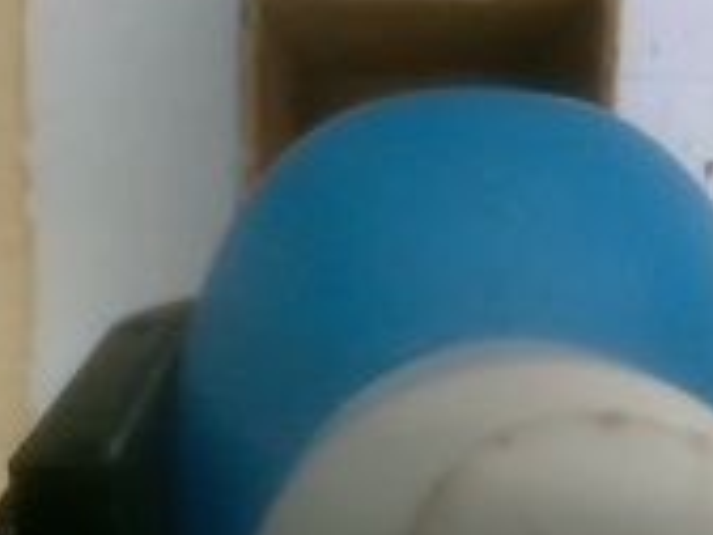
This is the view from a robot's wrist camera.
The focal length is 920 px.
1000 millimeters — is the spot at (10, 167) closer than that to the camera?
yes
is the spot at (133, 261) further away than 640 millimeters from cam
no
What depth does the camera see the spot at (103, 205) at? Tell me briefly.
Looks like 425 millimeters.
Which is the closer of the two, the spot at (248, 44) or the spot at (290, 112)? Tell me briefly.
The nearer one is the spot at (248, 44).
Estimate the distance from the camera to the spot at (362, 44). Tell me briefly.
304 millimeters from the camera.
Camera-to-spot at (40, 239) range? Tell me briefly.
Depth: 428 millimeters.
